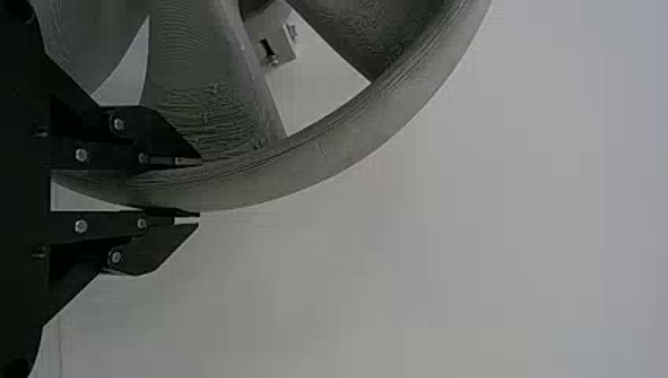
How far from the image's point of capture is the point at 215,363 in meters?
0.241

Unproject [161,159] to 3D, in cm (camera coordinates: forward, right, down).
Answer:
(12.2, -6.3, -1.2)

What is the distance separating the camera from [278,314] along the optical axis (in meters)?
0.240

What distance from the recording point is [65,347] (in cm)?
25.5

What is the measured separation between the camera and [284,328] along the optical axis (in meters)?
0.238

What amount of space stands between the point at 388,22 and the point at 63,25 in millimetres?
158

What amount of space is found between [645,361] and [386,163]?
8.01 inches

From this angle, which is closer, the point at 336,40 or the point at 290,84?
the point at 336,40

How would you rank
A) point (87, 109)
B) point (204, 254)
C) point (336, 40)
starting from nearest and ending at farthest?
1. point (87, 109)
2. point (336, 40)
3. point (204, 254)

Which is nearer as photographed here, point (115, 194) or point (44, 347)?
point (115, 194)

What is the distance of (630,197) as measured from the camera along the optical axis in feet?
0.731

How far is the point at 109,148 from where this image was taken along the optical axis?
0.104m

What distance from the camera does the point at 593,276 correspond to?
21.9 centimetres

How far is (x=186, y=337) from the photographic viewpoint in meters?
0.246

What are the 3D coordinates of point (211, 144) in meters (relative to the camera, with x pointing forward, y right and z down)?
(0.148, -0.054, -0.021)

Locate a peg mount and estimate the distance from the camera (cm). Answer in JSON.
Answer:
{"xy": [278, 49], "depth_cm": 25.4}

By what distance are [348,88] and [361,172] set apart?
65mm

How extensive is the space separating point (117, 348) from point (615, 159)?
379mm
